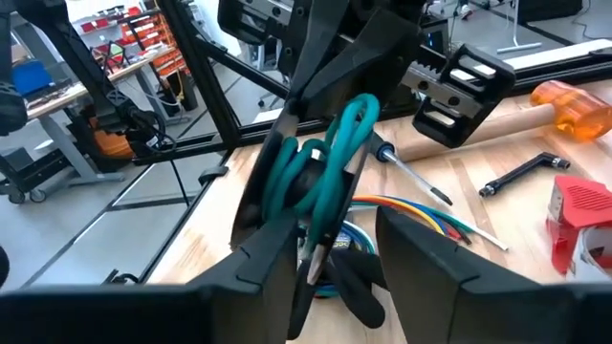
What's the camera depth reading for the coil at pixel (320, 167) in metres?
0.116 m.
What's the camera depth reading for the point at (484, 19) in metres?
3.654 m.
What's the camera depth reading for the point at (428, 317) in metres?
0.069 m.
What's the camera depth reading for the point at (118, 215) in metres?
2.266 m.
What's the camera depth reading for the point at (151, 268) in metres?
0.425 m.
